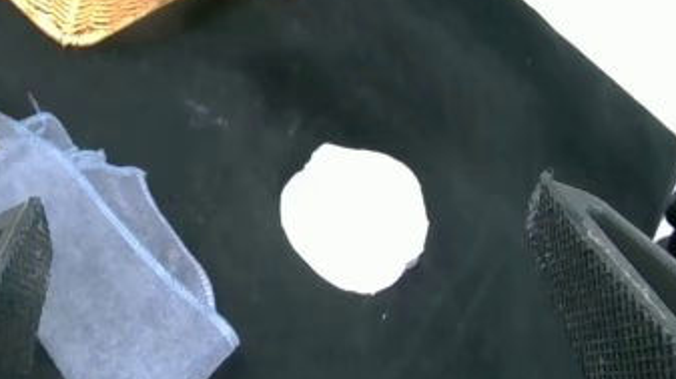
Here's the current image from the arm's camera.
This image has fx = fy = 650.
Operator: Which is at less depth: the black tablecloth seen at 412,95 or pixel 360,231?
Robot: pixel 360,231
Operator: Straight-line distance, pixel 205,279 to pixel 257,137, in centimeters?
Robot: 14.8 cm
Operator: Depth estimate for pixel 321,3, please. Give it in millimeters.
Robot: 620 mm
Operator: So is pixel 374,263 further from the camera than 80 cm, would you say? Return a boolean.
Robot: false
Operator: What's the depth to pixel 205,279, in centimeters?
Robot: 36.6 cm
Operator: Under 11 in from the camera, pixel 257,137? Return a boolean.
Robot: false
